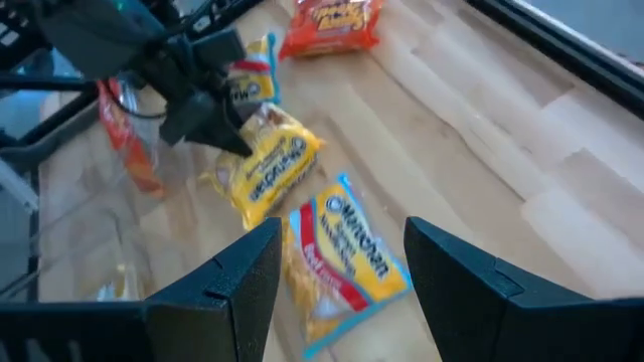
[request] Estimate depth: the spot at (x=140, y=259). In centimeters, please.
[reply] ~43.3 cm.
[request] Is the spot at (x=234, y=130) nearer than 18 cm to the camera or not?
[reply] No.
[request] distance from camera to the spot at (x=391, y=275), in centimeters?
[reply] ~28.8 cm.
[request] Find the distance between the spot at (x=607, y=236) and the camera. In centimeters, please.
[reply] ~26.9 cm.
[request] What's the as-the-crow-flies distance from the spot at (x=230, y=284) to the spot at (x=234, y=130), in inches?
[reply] ~12.9 in.
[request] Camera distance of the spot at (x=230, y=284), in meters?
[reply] ~0.063 m.
